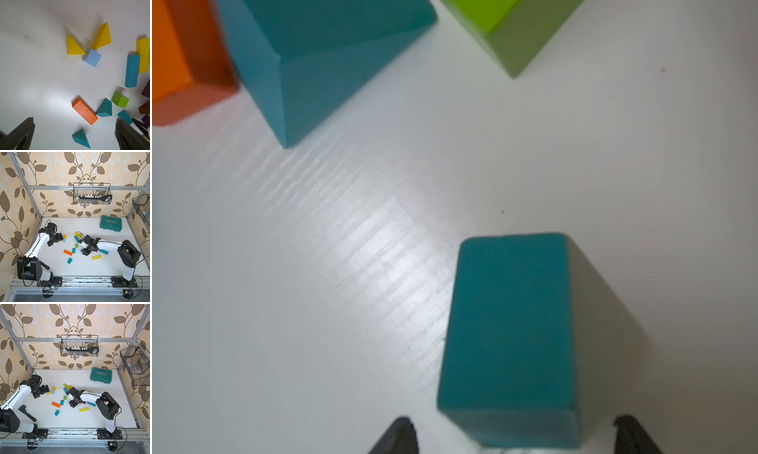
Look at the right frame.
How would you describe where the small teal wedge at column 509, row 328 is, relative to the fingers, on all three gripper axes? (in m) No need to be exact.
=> The move is 0.00 meters to the left, 0.03 meters up and 0.01 meters forward.
